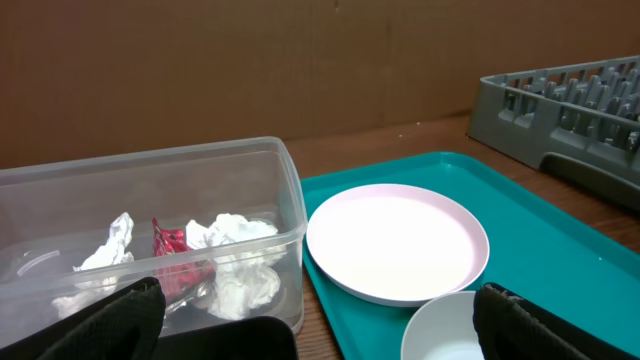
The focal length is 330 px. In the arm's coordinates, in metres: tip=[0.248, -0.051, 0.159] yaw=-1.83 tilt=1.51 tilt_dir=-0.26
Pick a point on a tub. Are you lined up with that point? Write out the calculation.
Tub: pixel (291, 190)
Spot straight below the gripper: below the image
Error right in the image ≈ -0.026 m
Error up in the image ≈ 0.164 m
Image right, in the arm's axes = (cos(yaw), sin(yaw)) = (cos(-1.83), sin(-1.83)) = (-0.256, -0.967)
Image up, in the arm's axes = (-sin(yaw), cos(yaw)) = (0.967, -0.256)
Move = error right × image right + error up × image up = -0.026 × (-0.256, -0.967) + 0.164 × (0.967, -0.256) = (0.165, -0.017) m
New position = tip + move = (0.248, -0.051) + (0.165, -0.017) = (0.413, -0.068) m
Distance to move = √(0.165² + (-0.017)²) = 0.166 m
Lined up (within 0.02 m)? 0.166 ≥ 0.02, so no
